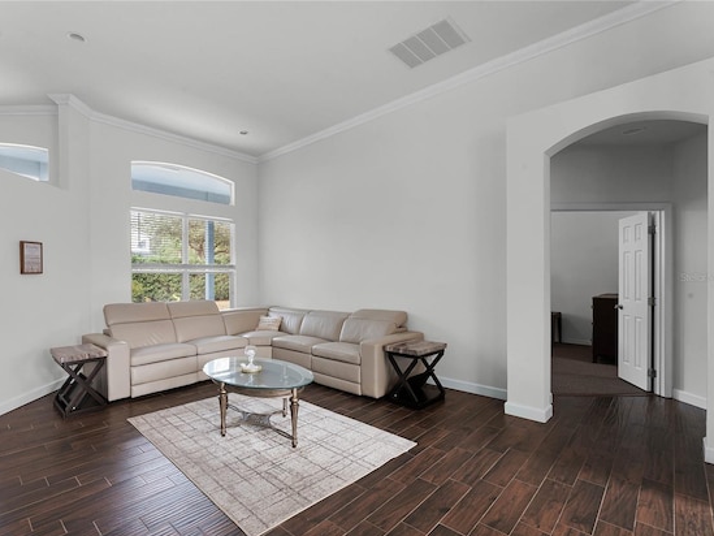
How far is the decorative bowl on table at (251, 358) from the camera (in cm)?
340.2
